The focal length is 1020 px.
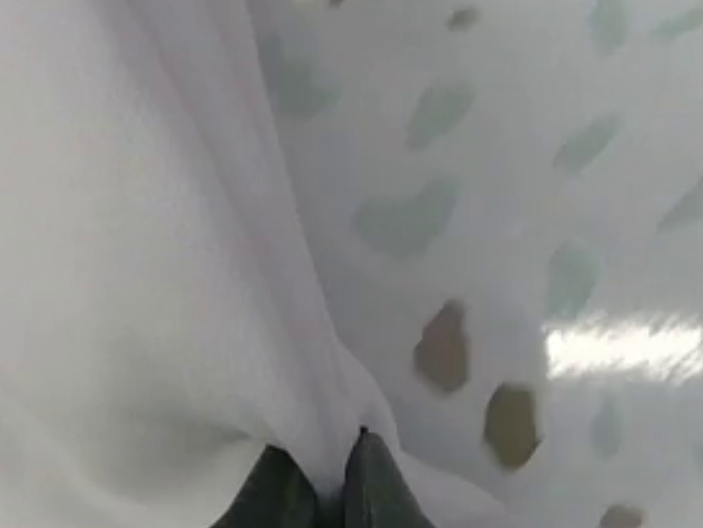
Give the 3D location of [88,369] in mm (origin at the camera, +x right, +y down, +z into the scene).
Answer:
(-49, 20, 188)

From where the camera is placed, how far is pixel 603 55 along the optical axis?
199 mm

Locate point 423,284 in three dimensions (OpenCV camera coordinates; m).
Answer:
(0.015, 0.005, 0.211)

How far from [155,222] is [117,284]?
1.6 cm

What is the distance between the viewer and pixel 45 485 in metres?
0.21

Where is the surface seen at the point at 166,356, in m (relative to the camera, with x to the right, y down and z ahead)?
(-0.032, 0.016, 0.175)

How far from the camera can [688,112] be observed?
201mm

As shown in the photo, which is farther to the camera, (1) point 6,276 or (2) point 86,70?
(1) point 6,276

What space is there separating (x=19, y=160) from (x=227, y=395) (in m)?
0.06

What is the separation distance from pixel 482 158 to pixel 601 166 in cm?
2.4

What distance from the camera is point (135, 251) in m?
0.17

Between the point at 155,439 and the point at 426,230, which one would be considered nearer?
the point at 155,439

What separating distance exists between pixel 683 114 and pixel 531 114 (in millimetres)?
30

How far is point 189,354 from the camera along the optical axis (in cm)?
17.0

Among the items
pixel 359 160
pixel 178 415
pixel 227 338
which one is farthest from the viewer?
pixel 359 160

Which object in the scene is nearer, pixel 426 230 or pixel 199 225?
pixel 199 225

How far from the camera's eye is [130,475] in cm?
19.6

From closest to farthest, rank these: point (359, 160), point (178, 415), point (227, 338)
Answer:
point (227, 338) < point (178, 415) < point (359, 160)

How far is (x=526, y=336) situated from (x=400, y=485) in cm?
10.1

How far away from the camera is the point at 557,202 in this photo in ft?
0.68

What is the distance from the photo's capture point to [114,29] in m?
0.16

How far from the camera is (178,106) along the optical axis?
0.16 meters
